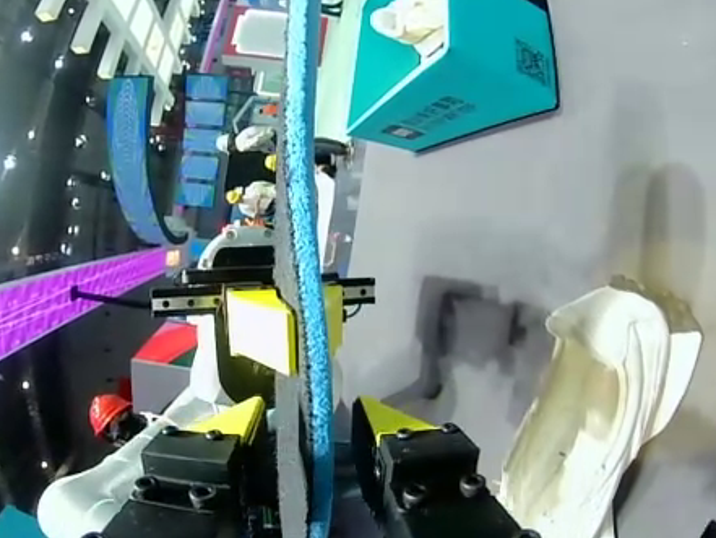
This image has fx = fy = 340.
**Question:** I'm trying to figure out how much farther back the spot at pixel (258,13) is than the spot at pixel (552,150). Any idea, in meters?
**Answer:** Approx. 5.76 m.

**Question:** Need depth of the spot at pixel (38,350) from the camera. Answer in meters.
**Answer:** Approx. 4.43 m.

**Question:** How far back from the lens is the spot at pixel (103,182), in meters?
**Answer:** Approx. 5.78 m.

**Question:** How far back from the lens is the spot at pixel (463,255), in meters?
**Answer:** Approx. 0.46 m.

